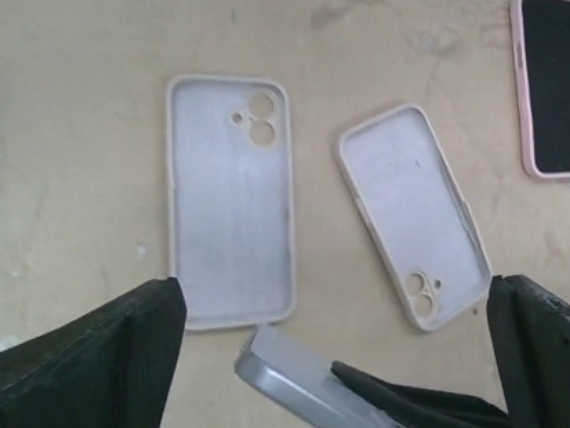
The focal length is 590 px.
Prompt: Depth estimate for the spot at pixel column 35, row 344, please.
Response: 106 mm.

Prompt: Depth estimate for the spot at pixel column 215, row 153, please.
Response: 371 mm.

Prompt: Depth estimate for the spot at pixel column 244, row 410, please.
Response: 376 mm.

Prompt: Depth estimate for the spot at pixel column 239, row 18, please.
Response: 381 mm.

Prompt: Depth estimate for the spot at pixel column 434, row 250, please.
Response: 421 mm.

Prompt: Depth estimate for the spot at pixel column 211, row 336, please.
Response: 370 mm.

